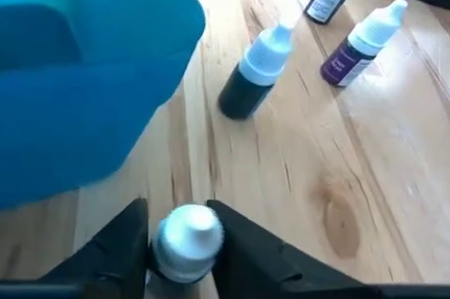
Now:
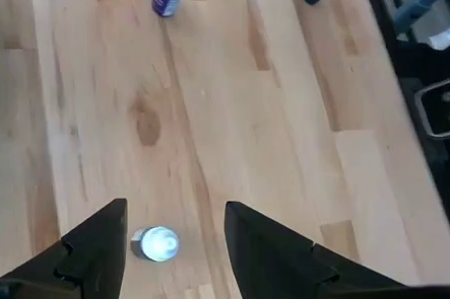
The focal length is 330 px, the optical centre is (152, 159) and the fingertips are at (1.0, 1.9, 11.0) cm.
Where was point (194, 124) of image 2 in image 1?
[407, 232]
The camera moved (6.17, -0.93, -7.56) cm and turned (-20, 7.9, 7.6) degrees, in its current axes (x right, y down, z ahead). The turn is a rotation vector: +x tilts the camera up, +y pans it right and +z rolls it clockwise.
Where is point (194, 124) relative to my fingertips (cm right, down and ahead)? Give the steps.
Same point in image 1: (407, 232)
Lens distortion: small
Without the rotation = (407, 232) rotated by (20, -7.9, -7.6) degrees = (341, 86)
Disparity in x = 341 - 194 = 147 px
Pixels from centre = 341 - 152 = 189 px
Depth = (focal length * move right - pixels from centre * move ahead) / disparity = (330 * 6.17 - 189 * (-7.56)) / 147 = (2036.1 - (-1428.84)) / 147 = 3464.94 / 147 = 23.6 cm
Right of the camera = (x - centre x) * depth / focal length = (194 - 152) * 23.6 / 330 = 3.0 cm
Down from the camera = (y - centre y) * depth / focal length = (124 - 159) * 23.6 / 330 = -2.5 cm
Offset = (right, down, depth) - fingertips = (3.0, -2.5, 23.6) - (1.0, 1.9, 11.0) = (2.0, -4.4, 12.6) cm
Between the fingers? no
